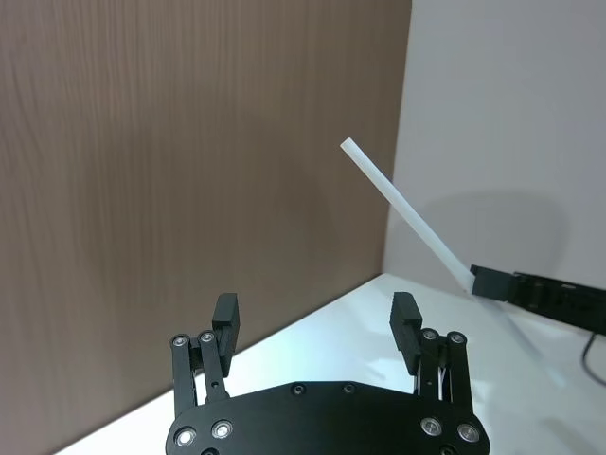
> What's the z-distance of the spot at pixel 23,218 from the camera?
309 millimetres
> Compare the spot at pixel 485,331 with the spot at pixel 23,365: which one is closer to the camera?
the spot at pixel 23,365
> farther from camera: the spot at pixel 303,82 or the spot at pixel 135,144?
the spot at pixel 303,82
